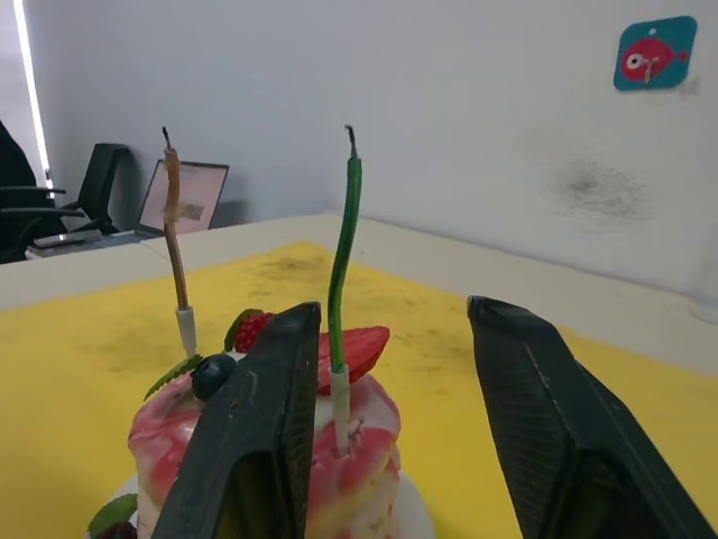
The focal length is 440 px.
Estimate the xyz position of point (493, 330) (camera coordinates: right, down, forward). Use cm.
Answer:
(2.6, 1.3, 8.5)

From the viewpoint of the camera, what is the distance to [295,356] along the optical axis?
0.07m

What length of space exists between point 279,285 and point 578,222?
41.3cm

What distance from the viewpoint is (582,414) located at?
61 mm

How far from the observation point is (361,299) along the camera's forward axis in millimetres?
422

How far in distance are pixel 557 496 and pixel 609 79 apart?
2.017 feet

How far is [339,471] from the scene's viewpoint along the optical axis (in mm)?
113

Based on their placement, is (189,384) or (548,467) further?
(189,384)

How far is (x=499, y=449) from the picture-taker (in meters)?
0.08

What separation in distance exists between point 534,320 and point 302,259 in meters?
0.47

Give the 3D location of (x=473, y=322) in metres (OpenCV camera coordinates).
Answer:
(0.025, 0.012, 0.096)

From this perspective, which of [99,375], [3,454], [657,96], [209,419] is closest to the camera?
[209,419]

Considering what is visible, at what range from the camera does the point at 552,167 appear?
606 millimetres

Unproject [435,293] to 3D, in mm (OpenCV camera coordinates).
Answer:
(76, 28, 442)

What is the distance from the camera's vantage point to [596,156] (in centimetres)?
56.4

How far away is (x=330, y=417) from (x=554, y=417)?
7.3 cm

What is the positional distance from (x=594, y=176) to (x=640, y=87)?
0.11 meters

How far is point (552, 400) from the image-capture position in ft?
0.20

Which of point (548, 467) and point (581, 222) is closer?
point (548, 467)

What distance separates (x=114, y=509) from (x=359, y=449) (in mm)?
102

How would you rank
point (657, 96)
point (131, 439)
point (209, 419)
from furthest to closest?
point (657, 96)
point (131, 439)
point (209, 419)

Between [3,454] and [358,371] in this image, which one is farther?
[3,454]

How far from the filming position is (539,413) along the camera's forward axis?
65 millimetres
